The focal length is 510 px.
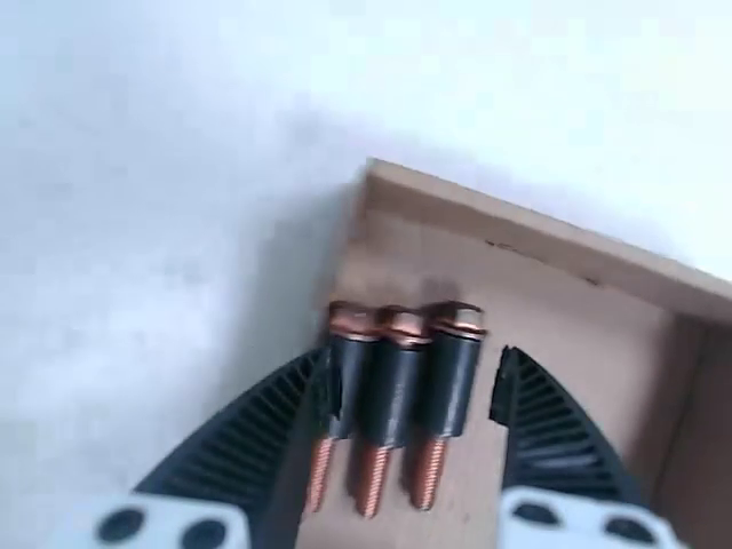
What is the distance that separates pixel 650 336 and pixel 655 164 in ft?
0.215

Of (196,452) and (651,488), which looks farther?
(651,488)

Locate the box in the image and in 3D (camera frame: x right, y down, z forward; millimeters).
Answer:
(538, 240), at (49, -10, 156)

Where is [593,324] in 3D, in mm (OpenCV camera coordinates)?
(82, 19, 196)

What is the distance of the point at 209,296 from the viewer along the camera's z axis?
0.598 ft

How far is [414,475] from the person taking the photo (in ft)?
0.619

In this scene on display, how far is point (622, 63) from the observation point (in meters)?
0.192

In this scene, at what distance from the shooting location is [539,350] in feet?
0.639

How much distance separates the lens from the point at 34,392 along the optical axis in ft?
0.586

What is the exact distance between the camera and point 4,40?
6.72 inches

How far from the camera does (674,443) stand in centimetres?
20.3

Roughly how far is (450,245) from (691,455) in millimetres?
123

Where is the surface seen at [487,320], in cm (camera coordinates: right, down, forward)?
(4.1, 1.7, 19.1)

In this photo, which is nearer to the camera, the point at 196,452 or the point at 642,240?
the point at 196,452

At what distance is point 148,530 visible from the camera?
7.0cm

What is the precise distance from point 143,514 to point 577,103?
18.6cm

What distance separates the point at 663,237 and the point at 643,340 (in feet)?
0.131
